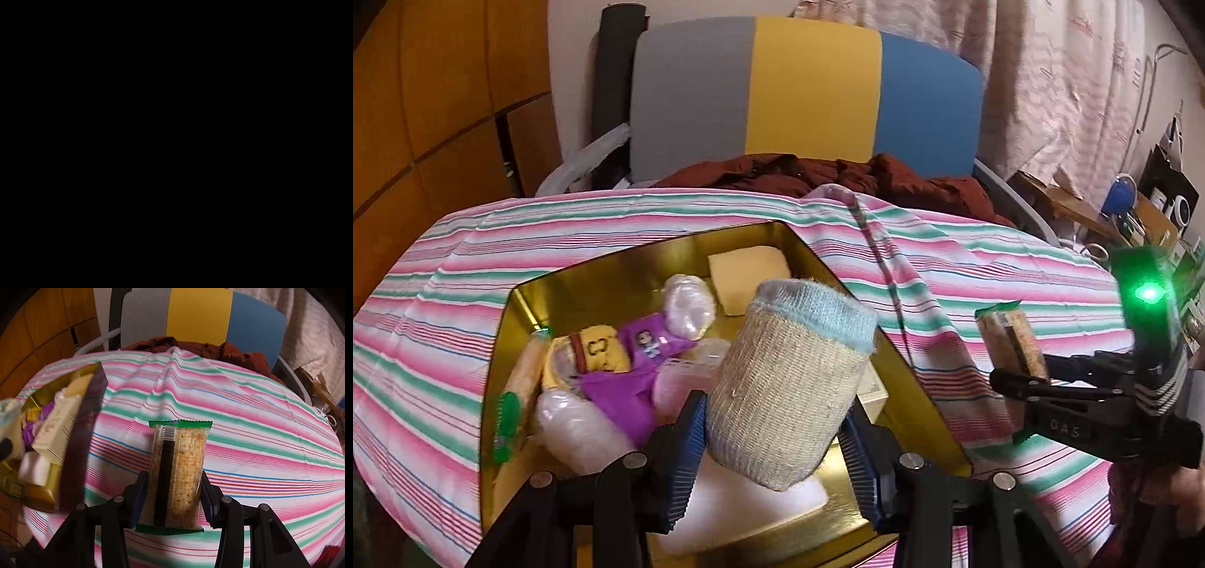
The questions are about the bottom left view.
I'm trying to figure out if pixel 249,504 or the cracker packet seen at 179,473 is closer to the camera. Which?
the cracker packet seen at 179,473
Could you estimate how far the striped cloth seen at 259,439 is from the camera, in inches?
7.5 inches
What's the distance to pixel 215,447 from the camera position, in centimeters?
17.9 centimeters
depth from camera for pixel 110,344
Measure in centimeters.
84.6 centimeters
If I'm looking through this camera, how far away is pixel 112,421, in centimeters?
19.2 centimeters
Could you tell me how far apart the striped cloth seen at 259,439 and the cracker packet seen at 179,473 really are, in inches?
6.6 inches
